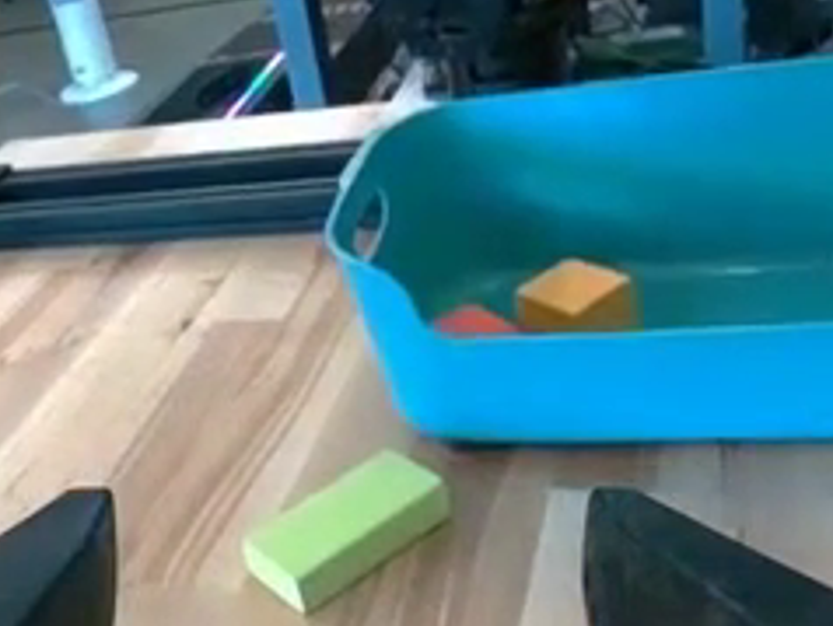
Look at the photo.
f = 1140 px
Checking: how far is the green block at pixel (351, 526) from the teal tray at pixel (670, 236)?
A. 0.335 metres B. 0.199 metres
B. 0.199 metres
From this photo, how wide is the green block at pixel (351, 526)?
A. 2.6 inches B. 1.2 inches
B. 1.2 inches
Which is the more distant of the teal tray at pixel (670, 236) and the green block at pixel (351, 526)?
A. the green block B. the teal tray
B. the teal tray
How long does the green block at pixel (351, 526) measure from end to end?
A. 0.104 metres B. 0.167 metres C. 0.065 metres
C. 0.065 metres
